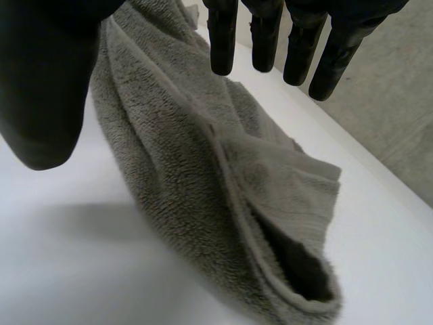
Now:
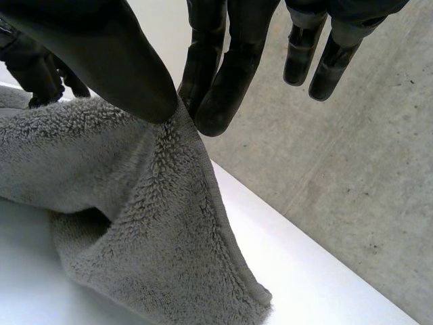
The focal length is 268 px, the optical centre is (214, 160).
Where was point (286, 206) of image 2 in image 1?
[387, 151]
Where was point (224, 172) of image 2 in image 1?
[317, 106]
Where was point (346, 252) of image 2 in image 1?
out of view
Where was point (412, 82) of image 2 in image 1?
out of view
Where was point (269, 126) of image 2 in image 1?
[386, 56]
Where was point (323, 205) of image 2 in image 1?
out of view
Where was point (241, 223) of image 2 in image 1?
[339, 155]
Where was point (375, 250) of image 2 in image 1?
out of view
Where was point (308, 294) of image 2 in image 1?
[414, 240]
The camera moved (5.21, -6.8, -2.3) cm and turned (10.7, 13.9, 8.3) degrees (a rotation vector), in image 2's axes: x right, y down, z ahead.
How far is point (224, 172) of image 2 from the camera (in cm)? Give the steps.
Same point in image 1: (317, 106)
Lens distortion: small
Without the rotation = (317, 106) rotated by (-10.7, -13.9, -8.3) degrees = (242, 150)
Disparity in y = 150 − 172 = -22 px
Pixels from centre = 150 − 160 = -10 px
Depth = (focal length × move down − pixels from centre × move ahead) / disparity = (268 × (-6.8) − (-10) × (-2.3)) / (-22) = (-1822.4 − 23) / (-22) = -1845.4 / (-22) = 83.9 cm
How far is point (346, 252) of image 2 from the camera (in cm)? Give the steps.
Same point in image 1: out of view, so can't triangulate
Depth ≈ 62.3 cm
